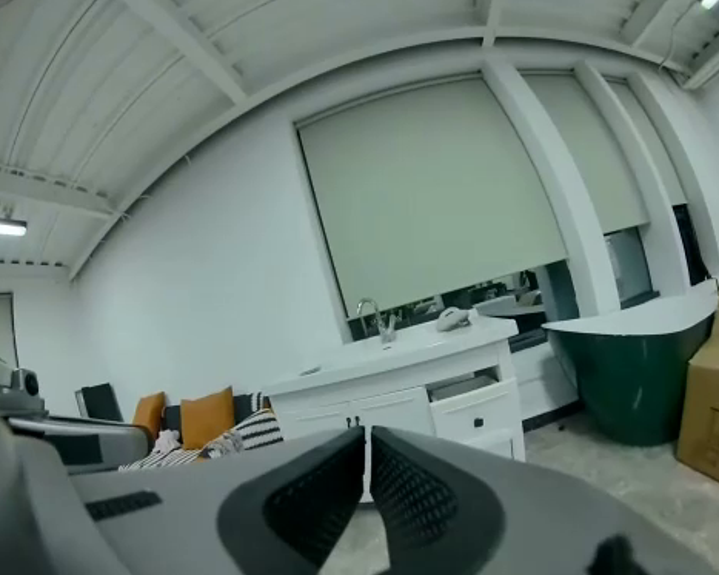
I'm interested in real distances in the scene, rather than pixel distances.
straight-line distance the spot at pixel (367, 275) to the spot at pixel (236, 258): 96 centimeters
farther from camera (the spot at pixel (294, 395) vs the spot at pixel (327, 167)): The spot at pixel (327, 167)
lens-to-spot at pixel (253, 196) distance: 161 centimeters
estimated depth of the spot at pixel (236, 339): 155 centimeters
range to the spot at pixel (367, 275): 156 centimeters
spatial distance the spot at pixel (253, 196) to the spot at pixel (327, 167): 59 centimeters
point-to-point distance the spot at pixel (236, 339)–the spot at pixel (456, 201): 181 centimeters
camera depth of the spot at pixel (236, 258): 159 centimeters
